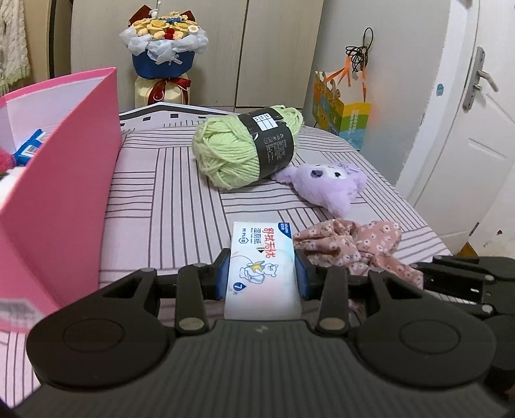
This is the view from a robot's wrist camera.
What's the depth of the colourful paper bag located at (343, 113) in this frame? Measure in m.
0.654 meters
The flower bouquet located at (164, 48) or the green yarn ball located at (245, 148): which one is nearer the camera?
the green yarn ball
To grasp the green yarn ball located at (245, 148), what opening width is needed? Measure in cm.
7.3 centimeters
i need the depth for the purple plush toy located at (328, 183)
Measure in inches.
9.3 inches
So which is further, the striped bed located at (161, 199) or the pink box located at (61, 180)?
the striped bed
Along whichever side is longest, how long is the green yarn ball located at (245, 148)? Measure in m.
0.108 meters
